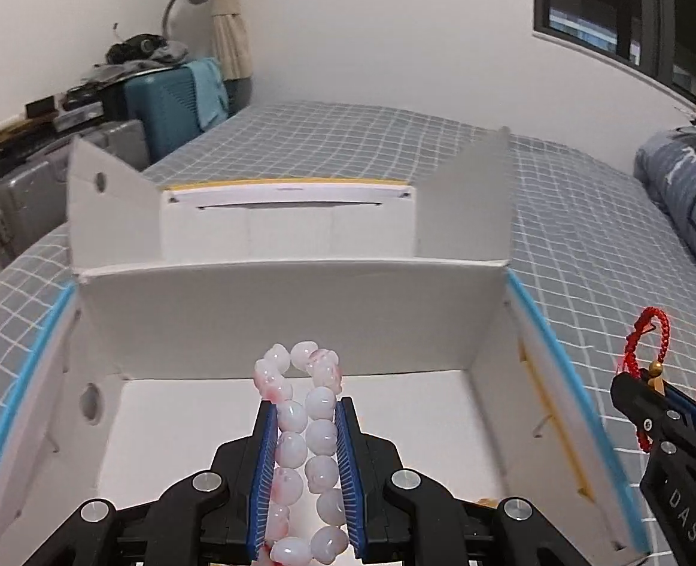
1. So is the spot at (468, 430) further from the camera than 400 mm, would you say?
No
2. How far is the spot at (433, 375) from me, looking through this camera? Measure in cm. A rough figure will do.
Around 32 cm.
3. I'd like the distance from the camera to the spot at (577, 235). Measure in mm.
Maybe 662 mm.
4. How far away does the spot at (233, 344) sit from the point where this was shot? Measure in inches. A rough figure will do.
I'd say 11 in.
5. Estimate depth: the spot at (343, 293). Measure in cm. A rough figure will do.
About 26 cm.
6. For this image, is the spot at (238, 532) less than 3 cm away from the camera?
No
